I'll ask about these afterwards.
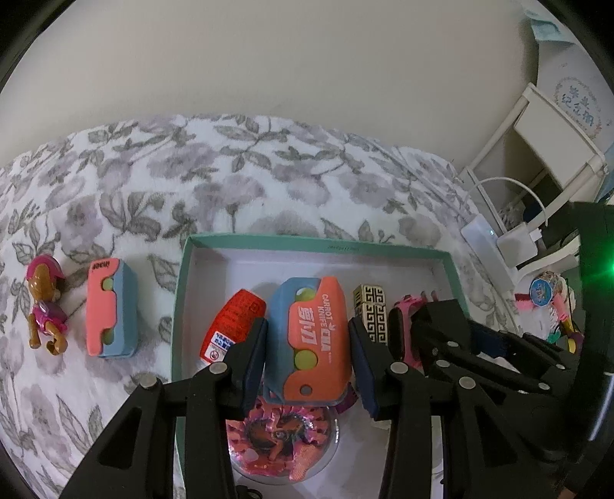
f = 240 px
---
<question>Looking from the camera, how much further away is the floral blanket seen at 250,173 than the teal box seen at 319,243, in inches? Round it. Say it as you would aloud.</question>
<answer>two inches</answer>
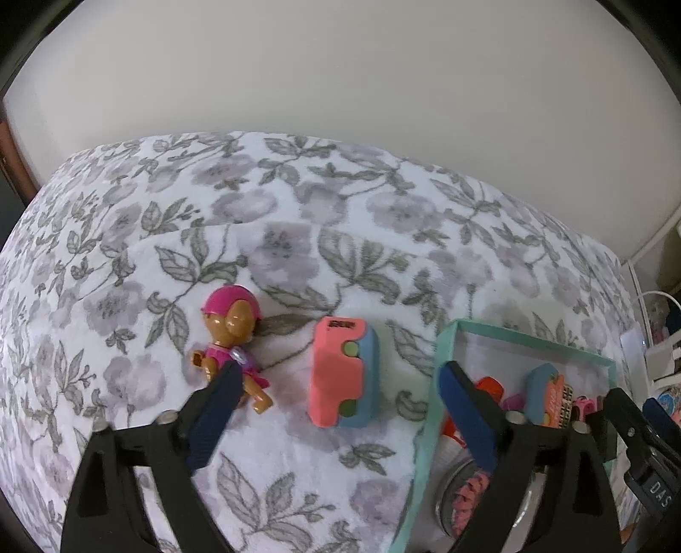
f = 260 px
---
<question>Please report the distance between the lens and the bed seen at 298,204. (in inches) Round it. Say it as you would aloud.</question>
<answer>nine inches</answer>
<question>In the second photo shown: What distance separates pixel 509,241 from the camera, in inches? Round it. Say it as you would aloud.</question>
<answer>nine inches</answer>
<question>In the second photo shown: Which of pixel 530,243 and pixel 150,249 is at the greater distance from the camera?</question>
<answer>pixel 530,243</answer>
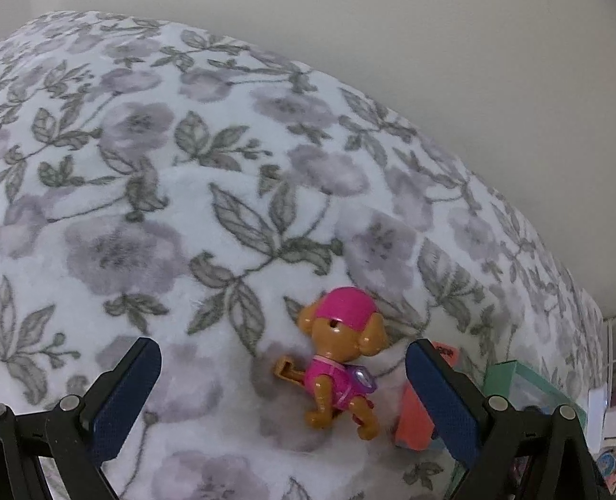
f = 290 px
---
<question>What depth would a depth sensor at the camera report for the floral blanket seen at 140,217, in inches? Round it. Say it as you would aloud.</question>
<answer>six inches</answer>
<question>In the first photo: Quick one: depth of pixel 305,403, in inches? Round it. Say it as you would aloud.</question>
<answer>four inches</answer>
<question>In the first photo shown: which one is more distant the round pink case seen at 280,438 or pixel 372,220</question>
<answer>pixel 372,220</answer>
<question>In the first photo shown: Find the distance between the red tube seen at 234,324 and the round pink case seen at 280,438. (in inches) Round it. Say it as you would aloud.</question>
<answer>three inches</answer>
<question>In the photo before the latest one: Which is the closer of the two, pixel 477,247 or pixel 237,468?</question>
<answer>pixel 237,468</answer>
